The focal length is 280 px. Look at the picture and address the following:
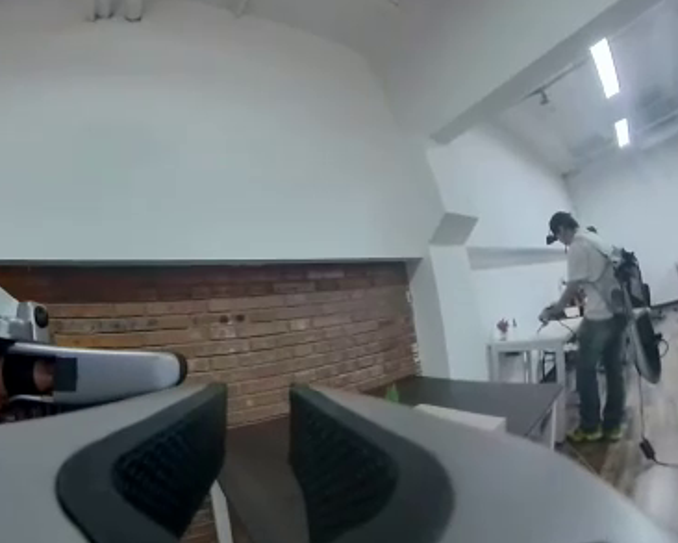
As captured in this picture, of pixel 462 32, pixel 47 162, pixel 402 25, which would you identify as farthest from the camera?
pixel 402 25

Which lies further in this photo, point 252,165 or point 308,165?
point 308,165

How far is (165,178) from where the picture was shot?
87.1 centimetres

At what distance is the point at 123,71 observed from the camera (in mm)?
810

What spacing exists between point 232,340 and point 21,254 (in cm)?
84.9

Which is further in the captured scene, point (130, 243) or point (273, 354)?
point (273, 354)

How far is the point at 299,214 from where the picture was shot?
1201 mm

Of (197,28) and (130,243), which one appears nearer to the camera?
(130,243)

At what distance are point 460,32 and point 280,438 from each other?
7.236ft

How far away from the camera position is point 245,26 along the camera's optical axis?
4.219 ft

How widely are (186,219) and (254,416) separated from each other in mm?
837

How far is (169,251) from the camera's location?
845 mm

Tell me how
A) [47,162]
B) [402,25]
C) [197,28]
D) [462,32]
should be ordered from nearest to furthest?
1. [47,162]
2. [197,28]
3. [462,32]
4. [402,25]

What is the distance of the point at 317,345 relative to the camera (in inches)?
50.91

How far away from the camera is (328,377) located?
1.294 meters

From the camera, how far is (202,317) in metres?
1.003

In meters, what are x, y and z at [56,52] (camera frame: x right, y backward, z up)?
(-1.202, -0.613, 1.009)

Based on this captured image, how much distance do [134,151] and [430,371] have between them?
1.846m

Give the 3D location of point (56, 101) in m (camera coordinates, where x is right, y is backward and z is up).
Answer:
(-1.084, -0.622, 0.694)

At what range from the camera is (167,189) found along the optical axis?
870 millimetres

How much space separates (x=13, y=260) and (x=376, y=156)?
1.801m

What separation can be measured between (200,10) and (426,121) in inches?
61.29

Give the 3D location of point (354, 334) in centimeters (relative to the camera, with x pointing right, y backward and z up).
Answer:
(8.4, -143.2, -31.7)
